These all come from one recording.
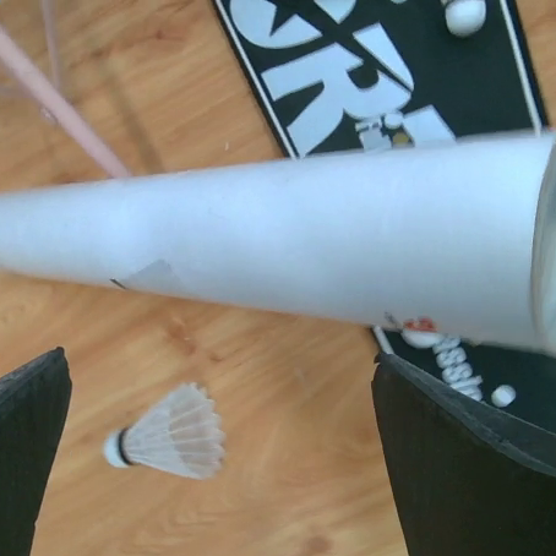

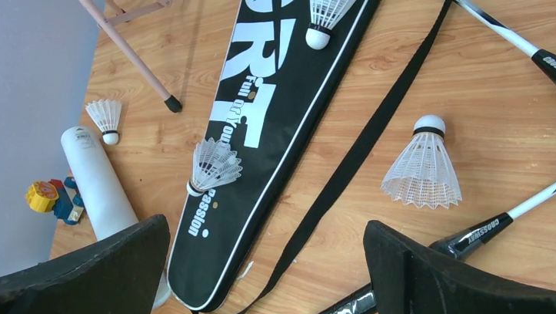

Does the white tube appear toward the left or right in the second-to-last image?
right

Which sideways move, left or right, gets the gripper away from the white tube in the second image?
right

